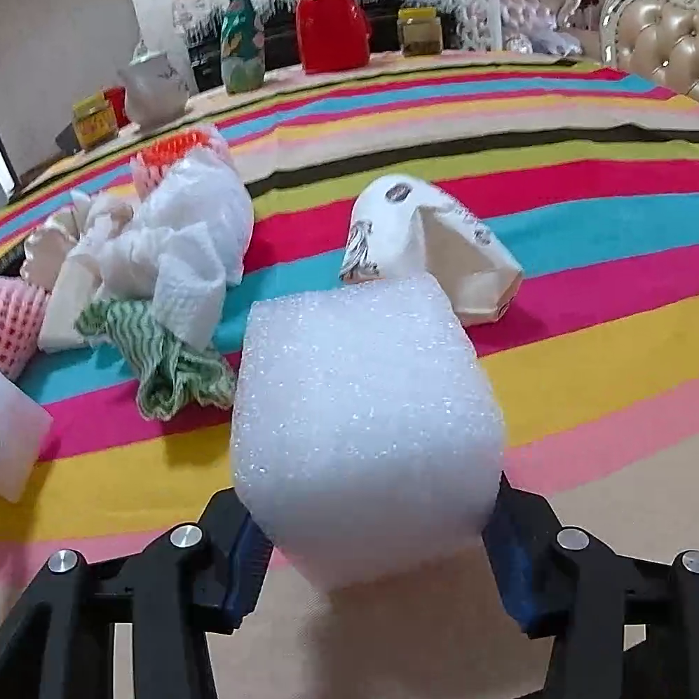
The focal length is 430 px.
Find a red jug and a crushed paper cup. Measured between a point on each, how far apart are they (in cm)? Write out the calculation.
Red jug: pixel (330, 19), depth: about 64.2 cm
Crushed paper cup: pixel (432, 251), depth: about 17.9 cm
Difference across the image: about 59.4 cm
Depth difference = 64.2 - 17.9 = 46.3 cm
Total distance = sqrt(difference across the image^2 + depth difference^2) = sqrt(59.4^2 + 46.3^2) = 75.3 cm
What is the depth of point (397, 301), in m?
0.11
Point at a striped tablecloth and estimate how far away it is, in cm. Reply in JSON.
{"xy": [691, 279], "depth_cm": 20.0}
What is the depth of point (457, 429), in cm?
7.9
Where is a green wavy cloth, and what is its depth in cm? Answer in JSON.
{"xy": [165, 363], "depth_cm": 16.5}
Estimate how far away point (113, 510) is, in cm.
14.7
